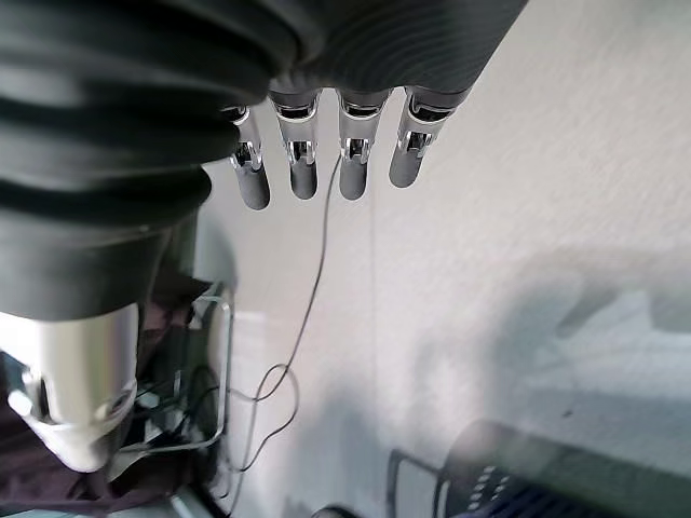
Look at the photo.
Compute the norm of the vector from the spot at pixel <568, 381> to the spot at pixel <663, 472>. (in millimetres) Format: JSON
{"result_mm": 130}
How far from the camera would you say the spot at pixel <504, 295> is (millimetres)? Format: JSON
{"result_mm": 530}
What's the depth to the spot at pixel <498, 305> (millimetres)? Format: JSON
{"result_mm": 535}
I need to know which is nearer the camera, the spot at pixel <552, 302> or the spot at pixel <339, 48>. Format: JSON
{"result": "spot at pixel <339, 48>"}
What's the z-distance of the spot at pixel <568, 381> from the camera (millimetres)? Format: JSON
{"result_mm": 464}
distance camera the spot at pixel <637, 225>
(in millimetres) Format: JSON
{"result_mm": 430}
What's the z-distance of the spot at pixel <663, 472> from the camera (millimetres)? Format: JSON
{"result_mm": 389}
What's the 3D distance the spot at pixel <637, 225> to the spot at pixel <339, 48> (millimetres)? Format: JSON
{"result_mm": 532}
